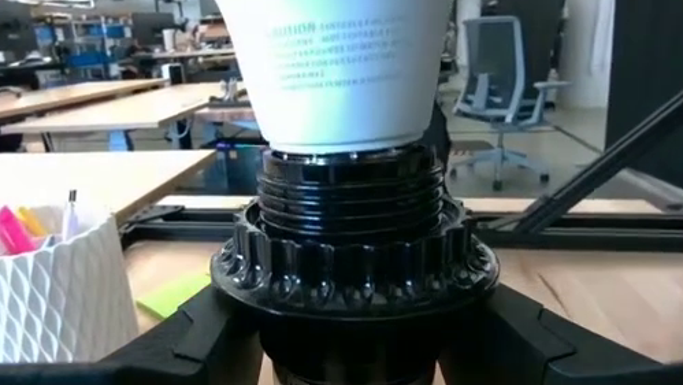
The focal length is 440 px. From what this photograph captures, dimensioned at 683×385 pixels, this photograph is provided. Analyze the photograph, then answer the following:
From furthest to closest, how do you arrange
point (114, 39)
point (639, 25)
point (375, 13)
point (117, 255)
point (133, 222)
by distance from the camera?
point (114, 39) → point (639, 25) → point (133, 222) → point (117, 255) → point (375, 13)

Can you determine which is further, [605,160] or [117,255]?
[605,160]

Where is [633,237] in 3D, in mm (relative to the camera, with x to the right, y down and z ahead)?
(335, 52, 529)

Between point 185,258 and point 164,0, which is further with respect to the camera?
point 164,0

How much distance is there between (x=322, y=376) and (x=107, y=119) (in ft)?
7.466

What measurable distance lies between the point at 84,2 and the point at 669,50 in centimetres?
460.6

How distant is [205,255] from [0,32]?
4.230m

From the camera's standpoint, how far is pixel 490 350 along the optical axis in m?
0.075

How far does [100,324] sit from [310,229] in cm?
32.6

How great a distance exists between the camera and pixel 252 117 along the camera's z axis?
6.783ft

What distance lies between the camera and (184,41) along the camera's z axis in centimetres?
434.8

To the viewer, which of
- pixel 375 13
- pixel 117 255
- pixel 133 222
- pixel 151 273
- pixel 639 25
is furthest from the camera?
pixel 639 25

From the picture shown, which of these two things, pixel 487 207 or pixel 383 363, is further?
pixel 487 207

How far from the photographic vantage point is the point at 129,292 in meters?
0.367

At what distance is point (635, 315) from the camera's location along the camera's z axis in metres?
0.413

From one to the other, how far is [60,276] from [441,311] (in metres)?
0.310

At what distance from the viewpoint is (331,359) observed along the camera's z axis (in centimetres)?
7.3

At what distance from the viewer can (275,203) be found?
75 millimetres

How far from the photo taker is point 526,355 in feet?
0.213

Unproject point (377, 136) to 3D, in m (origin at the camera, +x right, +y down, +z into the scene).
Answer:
(0.005, -0.009, 0.070)

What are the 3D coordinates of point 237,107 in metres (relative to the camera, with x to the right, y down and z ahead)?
(-0.513, -0.416, 2.151)

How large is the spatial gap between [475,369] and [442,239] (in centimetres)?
2.5

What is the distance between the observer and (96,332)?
0.324 metres
